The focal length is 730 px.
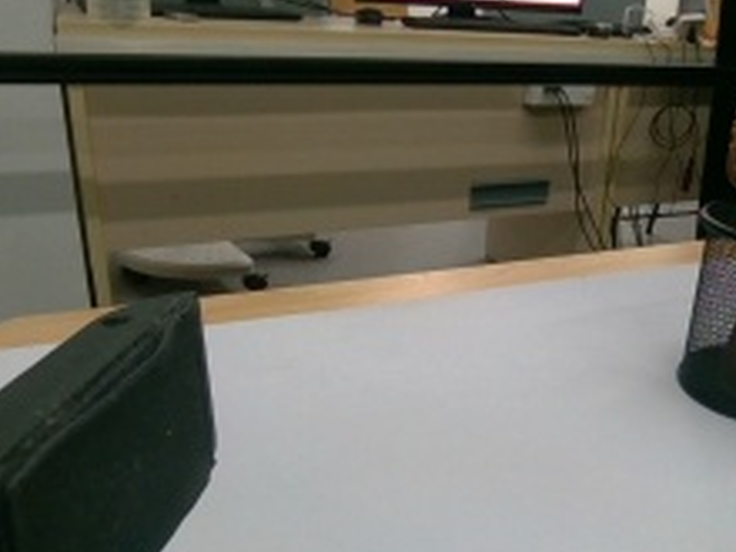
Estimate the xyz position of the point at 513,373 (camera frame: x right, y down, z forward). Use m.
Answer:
(0.083, 0.055, 0.405)

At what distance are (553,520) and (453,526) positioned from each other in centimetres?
4.1

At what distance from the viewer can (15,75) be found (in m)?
1.021

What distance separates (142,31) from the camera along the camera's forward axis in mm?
1312

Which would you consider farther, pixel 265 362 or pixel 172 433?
pixel 265 362

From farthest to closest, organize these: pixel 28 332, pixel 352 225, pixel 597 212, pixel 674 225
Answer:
pixel 674 225, pixel 597 212, pixel 352 225, pixel 28 332

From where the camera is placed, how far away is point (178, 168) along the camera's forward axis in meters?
1.461

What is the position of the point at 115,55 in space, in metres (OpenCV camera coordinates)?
(-0.343, -0.305, 1.059)

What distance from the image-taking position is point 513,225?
2154 millimetres

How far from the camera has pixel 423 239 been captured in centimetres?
254.6

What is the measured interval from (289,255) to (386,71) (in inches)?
48.35

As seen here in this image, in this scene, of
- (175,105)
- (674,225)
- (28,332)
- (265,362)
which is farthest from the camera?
(674,225)

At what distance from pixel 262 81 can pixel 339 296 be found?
25.70 inches

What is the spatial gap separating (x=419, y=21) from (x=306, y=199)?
543 millimetres

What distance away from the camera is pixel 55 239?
140.1 centimetres

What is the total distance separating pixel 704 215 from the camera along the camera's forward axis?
358mm

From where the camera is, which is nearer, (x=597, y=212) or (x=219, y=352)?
(x=219, y=352)

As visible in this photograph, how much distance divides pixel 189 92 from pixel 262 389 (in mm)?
1125

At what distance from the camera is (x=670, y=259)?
0.643 meters

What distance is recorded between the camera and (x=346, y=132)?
1.530 meters

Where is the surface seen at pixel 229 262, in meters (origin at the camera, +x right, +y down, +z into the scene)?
(-0.365, -0.036, 2.035)

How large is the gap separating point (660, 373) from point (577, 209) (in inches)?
55.81

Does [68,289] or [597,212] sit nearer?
[68,289]
